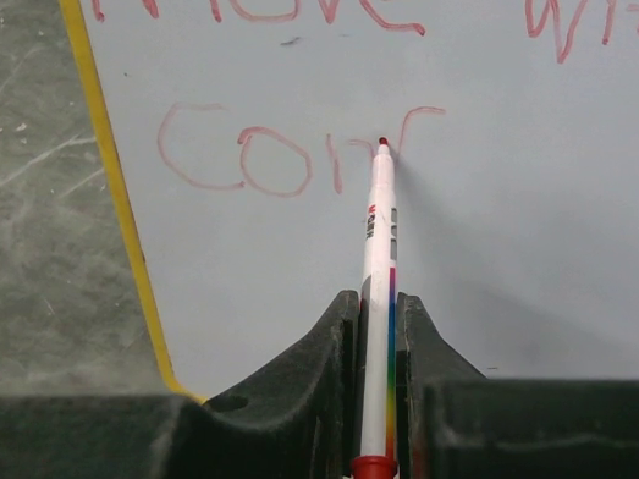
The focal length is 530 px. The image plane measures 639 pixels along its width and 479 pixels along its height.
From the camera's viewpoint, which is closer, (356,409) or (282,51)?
(356,409)

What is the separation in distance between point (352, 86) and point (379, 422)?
0.13m

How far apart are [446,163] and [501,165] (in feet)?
0.08

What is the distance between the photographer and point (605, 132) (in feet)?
0.65

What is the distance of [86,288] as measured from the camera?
342 mm

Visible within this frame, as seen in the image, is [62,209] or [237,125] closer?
[237,125]

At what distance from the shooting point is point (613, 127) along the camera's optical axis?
0.646ft

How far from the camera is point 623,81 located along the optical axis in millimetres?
186

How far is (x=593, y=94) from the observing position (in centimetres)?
19.0

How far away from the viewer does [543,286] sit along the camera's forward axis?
0.807 feet

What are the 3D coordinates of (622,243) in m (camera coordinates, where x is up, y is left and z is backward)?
(-0.002, -0.141, -0.228)

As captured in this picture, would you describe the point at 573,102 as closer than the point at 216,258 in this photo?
Yes

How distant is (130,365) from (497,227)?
0.23m

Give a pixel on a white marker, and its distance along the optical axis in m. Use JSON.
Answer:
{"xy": [378, 238], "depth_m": 0.156}

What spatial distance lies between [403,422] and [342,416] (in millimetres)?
15

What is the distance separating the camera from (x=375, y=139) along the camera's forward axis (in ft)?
0.69

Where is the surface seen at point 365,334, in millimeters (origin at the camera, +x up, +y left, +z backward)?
(-23, -12, -128)

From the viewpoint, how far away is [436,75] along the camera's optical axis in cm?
19.1
